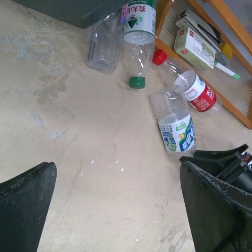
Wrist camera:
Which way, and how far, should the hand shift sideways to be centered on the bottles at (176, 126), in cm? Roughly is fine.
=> Probably 11 cm to the right.
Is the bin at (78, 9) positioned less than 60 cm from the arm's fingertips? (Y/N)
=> Y.
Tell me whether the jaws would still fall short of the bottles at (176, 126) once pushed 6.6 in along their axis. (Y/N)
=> Y.
